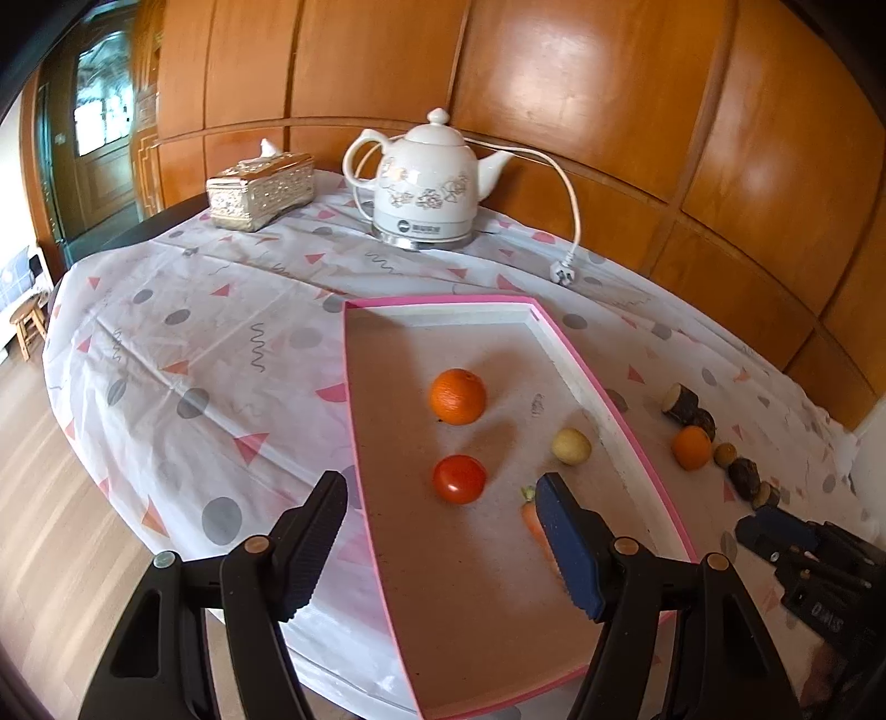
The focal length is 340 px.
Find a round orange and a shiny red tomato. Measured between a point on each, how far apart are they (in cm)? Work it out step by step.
Round orange: pixel (458, 396), depth ≈ 21.2 cm
Shiny red tomato: pixel (460, 478), depth ≈ 18.2 cm
Offset in the image plane ≈ 4.4 cm
Depth offset = 21.2 - 18.2 = 3.0 cm
Total distance = √(offset in the image plane² + depth offset²) = √(4.4² + 3.0²) = 5.3 cm
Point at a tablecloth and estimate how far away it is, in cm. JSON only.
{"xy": [183, 355], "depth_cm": 23.9}
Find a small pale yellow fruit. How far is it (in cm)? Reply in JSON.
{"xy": [572, 445], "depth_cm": 21.3}
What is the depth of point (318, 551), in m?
0.079
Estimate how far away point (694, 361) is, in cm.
36.0
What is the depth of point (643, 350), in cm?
35.4
